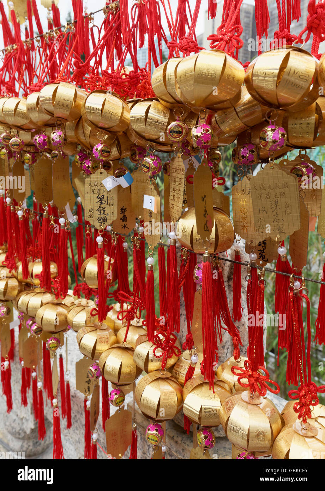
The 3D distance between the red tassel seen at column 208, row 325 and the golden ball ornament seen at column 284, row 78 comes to 22.3 centimetres.
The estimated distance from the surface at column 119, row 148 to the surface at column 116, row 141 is 0.7 centimetres.
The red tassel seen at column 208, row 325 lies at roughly 42.8 centimetres from the camera.
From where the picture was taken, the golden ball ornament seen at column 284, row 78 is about 34.4 centimetres away.
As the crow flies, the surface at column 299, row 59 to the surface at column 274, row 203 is 11.2 centimetres.
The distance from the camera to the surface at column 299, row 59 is 34.6 centimetres.
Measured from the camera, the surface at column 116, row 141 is 49.7 centimetres away.
